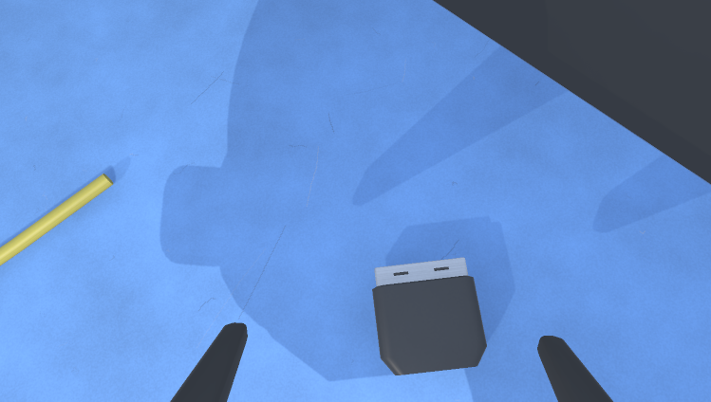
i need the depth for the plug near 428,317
Roughly 0.155 metres.

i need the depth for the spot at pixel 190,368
Roughly 0.166 metres.

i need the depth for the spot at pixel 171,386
Roughly 0.164 metres.

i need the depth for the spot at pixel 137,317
Roughly 0.173 metres.

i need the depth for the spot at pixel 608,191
Roughly 0.180 metres.

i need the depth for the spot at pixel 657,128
Roughly 0.407 metres.

